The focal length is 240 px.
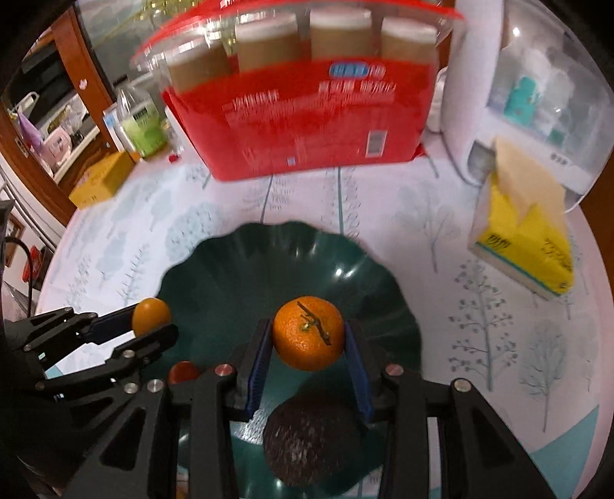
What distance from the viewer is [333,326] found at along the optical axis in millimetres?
110

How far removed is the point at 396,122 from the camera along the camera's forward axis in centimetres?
20.5

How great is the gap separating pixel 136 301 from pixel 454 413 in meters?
0.298

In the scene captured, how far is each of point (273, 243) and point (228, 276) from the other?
0.171 feet

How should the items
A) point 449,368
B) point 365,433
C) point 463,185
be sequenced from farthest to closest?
point 463,185 → point 449,368 → point 365,433

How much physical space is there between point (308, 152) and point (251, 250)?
0.429ft

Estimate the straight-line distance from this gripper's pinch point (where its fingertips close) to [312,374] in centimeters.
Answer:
5.9

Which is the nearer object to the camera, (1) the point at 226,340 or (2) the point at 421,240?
(1) the point at 226,340

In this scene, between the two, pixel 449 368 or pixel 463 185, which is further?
pixel 463 185

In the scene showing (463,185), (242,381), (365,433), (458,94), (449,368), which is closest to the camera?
(242,381)

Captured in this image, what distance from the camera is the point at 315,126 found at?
0.691 feet

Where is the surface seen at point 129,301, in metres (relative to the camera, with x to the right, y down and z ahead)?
(-0.215, 0.045, 0.219)

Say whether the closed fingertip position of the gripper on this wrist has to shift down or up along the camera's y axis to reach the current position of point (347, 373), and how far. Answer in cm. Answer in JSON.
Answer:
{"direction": "down", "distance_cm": 4.6}

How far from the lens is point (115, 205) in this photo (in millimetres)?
317

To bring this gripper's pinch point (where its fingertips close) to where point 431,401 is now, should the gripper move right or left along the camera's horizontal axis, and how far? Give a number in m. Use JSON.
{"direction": "right", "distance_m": 0.041}

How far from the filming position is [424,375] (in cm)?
15.8

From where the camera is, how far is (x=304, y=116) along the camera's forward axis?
197 mm

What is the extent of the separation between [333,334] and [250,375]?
0.048 meters

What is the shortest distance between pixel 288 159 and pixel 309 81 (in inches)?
4.12

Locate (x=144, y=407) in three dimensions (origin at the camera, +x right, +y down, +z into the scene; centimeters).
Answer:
(-5.1, 4.5, 5.0)

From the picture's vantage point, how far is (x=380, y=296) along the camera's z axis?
0.570ft

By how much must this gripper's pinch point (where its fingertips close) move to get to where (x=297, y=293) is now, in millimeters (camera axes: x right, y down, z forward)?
(-10, -12, 67)

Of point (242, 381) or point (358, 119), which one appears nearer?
point (242, 381)

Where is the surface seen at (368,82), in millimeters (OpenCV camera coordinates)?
(55, -165, 160)

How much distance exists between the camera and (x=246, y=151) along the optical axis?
0.234 meters

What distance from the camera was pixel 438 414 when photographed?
0.060 m

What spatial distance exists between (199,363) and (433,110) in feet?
1.621
